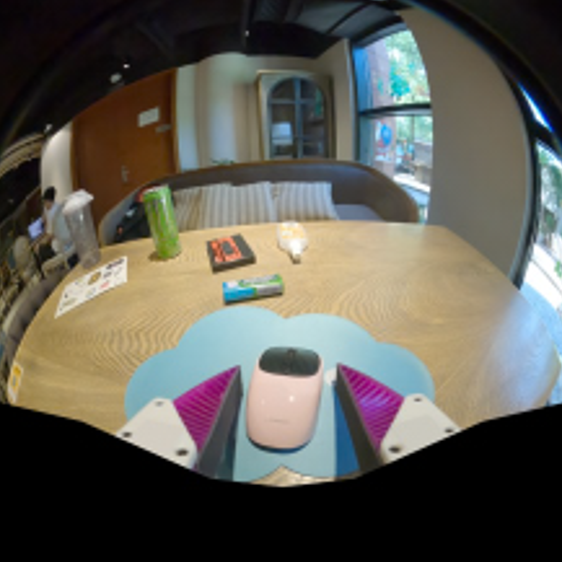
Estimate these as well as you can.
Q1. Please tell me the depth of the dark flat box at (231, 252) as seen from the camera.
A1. The dark flat box at (231, 252) sits about 41.2 cm away.

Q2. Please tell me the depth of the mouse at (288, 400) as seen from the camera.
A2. The mouse at (288, 400) sits about 15.6 cm away.

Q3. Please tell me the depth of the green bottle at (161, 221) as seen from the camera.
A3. The green bottle at (161, 221) sits about 40.0 cm away.

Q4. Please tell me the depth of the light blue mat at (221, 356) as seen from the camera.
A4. The light blue mat at (221, 356) sits about 23.2 cm away.

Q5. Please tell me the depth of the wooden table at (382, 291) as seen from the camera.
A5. The wooden table at (382, 291) sits about 31.8 cm away.

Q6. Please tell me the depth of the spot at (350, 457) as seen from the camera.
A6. The spot at (350, 457) sits about 13.4 cm away.

